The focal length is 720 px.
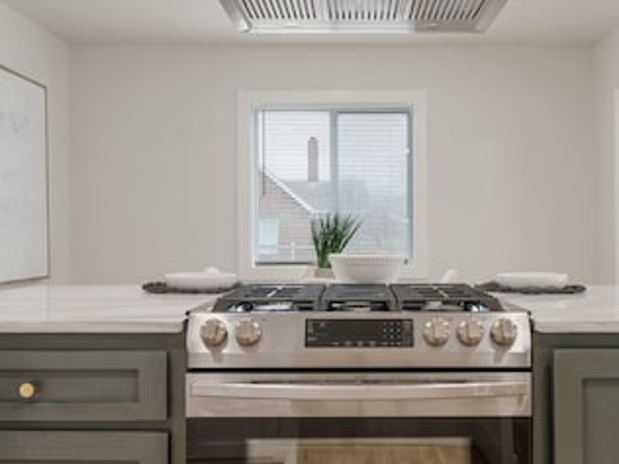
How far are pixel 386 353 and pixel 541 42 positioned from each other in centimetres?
402

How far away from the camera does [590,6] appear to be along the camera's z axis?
4162mm

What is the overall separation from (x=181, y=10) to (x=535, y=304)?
3.26m

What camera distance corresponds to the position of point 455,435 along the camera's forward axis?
1.63m

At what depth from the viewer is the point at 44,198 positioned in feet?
15.7

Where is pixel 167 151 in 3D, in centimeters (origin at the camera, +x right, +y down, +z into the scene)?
(-100, -57, 524)

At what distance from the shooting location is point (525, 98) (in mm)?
5083

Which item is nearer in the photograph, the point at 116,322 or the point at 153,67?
the point at 116,322

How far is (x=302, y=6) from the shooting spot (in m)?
2.20

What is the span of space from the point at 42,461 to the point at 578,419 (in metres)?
1.21

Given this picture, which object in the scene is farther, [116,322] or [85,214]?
[85,214]

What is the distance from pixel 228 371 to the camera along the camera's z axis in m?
1.66

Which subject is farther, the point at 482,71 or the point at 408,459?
the point at 482,71

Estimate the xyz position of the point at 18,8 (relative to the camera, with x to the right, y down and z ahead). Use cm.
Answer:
(-171, -133, 442)

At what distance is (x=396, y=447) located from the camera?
64.8 inches

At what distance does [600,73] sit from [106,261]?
3734 mm

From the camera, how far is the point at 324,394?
1615 mm

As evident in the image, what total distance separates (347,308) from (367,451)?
0.33 metres

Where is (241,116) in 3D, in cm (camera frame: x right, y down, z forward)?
(-47, -82, 518)

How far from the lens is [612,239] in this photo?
4711mm

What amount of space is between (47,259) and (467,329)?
3.86 meters
